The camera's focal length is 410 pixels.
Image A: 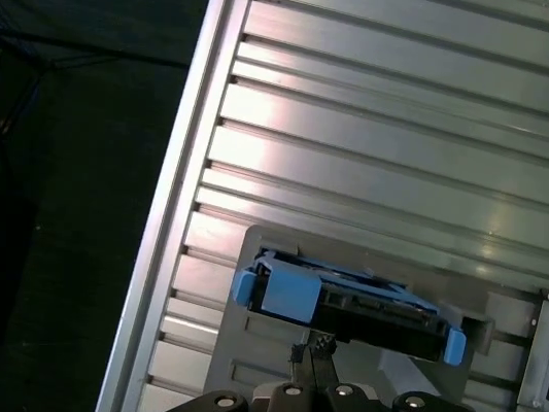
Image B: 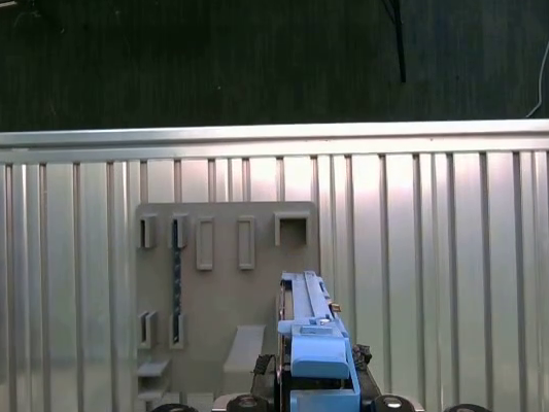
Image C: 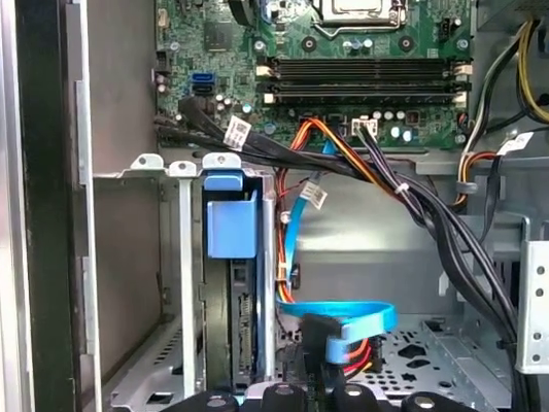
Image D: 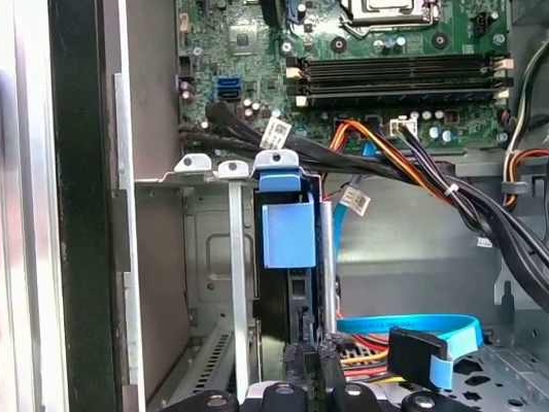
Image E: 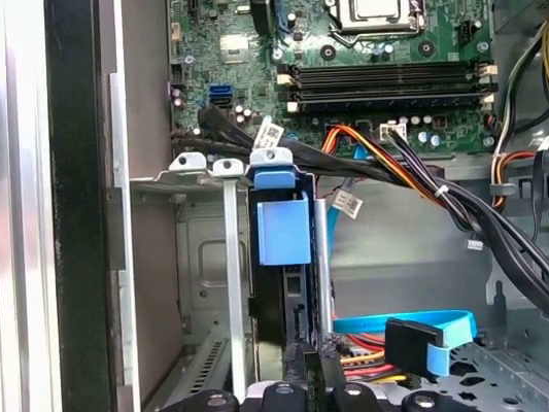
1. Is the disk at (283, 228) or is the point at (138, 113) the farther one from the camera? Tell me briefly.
The point at (138, 113) is more distant.
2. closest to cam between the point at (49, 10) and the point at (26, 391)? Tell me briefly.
It looks like the point at (49, 10) is nearer.
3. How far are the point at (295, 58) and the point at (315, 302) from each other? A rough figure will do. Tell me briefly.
Looks like 0.2 m.
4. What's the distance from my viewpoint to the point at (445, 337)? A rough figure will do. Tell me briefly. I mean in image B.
Approximately 0.5 m.
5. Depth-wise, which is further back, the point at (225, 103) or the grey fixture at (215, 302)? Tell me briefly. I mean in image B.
The point at (225, 103) is farther.
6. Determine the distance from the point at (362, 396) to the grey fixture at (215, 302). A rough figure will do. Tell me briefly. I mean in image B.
roughly 0.4 m
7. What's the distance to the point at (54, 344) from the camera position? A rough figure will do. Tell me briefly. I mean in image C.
Roughly 0.2 m from the viewpoint.
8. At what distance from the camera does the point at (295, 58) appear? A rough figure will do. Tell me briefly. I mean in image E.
About 0.3 m from the camera.
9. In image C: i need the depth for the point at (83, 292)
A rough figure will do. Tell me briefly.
Estimated at 0.2 m.
